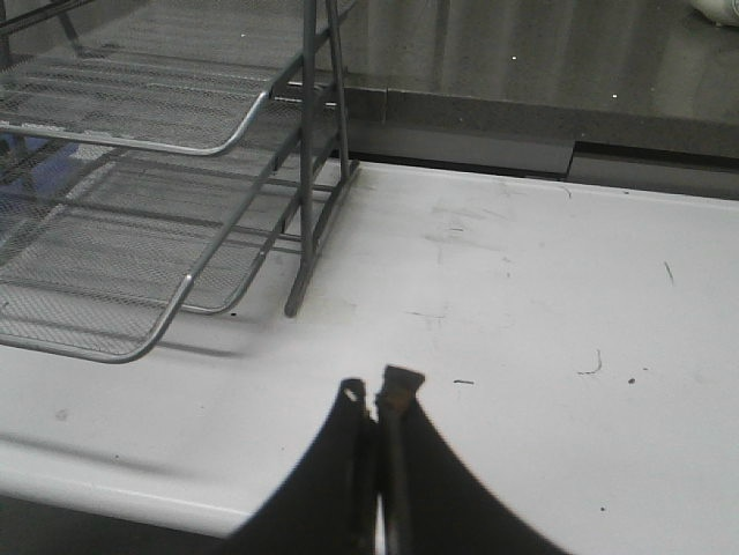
> how far away is the spot at 143,371 from the camera in this shot
431 millimetres.
> For this photo, is the spot at 676,504 or the spot at 336,200 closer to the camera?
The spot at 676,504.
> Quick one: depth of the spot at 419,126?
666 millimetres.
> What is the depth value of the spot at 101,407?
403 millimetres.
> What distance is the spot at 543,375 from the camera at?
442 millimetres.
> If I drew a straight line from the spot at 543,375 to the spot at 336,200, how long would it be?
281 millimetres.
> Distance of the spot at 200,392 from the lens?
417 millimetres.
